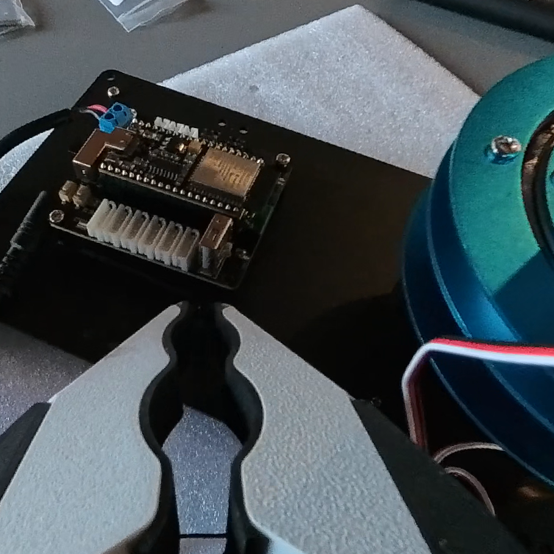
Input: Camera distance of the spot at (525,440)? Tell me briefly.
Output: The camera depth at the spot at (525,440) is 11 cm.
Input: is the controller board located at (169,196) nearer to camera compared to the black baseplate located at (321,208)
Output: Yes.
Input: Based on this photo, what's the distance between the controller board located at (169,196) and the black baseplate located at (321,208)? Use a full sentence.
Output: Measured point to point, the controller board located at (169,196) and the black baseplate located at (321,208) are 7 cm apart.
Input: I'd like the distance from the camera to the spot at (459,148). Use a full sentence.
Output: Looking through the camera, the spot at (459,148) is about 13 cm away.
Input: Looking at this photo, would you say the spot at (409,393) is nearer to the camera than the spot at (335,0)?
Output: Yes.
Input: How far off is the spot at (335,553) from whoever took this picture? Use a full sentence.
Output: From the viewpoint of this photo, the spot at (335,553) is 6 cm away.
